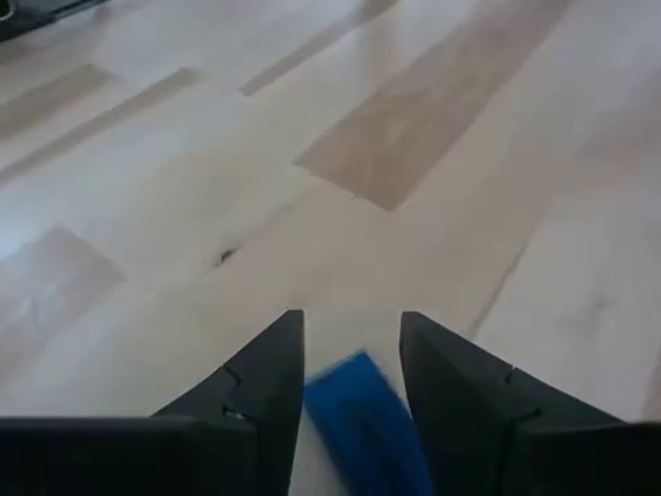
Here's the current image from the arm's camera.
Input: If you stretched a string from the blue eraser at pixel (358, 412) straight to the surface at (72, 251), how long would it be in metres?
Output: Approx. 0.107 m.
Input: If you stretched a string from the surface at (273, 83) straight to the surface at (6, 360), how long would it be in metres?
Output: Approx. 0.164 m.
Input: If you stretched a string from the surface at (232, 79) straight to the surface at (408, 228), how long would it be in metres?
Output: Approx. 0.125 m.
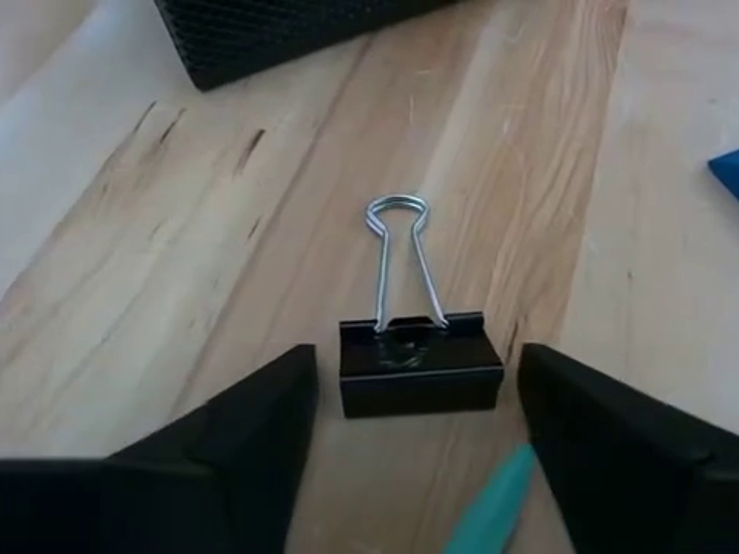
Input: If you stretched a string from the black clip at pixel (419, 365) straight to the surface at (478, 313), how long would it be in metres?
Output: Approx. 0.020 m.
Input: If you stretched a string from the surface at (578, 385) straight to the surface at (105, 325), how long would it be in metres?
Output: Approx. 0.106 m.
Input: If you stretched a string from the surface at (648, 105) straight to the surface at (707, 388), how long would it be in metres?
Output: Approx. 0.089 m.
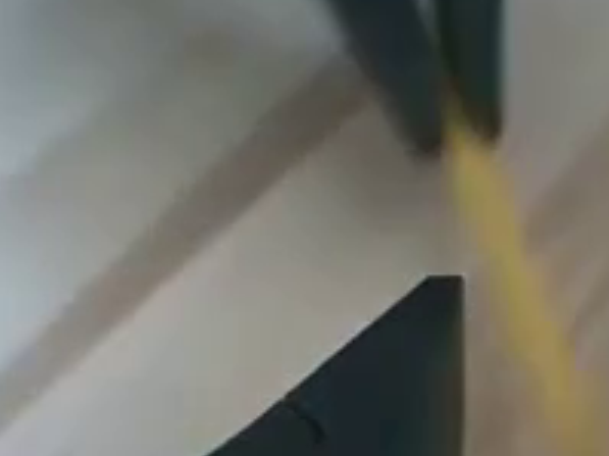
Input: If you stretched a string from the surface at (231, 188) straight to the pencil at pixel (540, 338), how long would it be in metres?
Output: Approx. 0.065 m.
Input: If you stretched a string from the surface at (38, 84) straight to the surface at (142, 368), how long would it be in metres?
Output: Approx. 0.078 m.
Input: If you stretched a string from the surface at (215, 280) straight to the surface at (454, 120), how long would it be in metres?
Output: Approx. 0.049 m.
